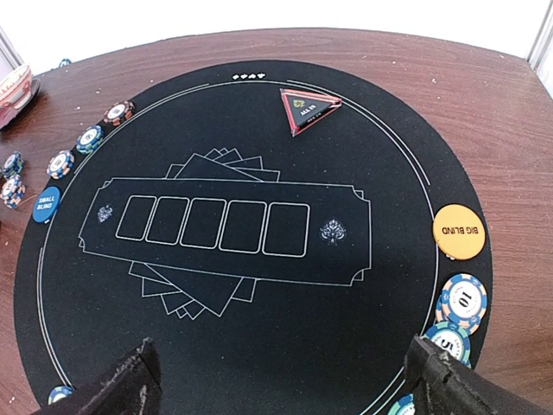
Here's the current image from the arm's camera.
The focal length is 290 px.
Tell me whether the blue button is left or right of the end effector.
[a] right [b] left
b
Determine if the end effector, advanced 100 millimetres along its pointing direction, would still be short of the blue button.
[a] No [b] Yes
b
